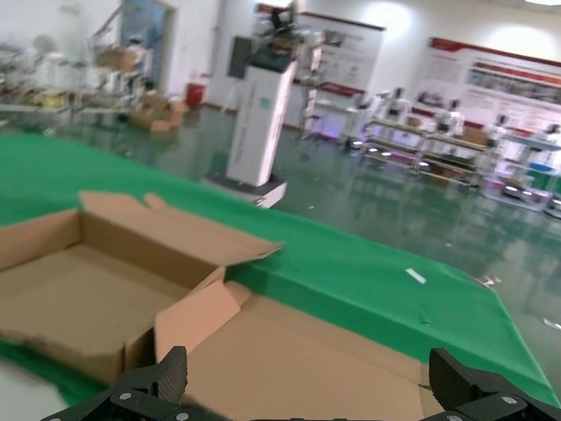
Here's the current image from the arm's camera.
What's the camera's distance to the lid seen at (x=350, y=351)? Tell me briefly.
Maybe 0.42 meters.
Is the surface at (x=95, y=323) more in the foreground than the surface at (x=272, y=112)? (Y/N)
Y
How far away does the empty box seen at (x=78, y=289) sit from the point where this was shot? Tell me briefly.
0.41 meters or so.
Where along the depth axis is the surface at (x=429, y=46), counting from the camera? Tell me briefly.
Looks like 5.56 meters.
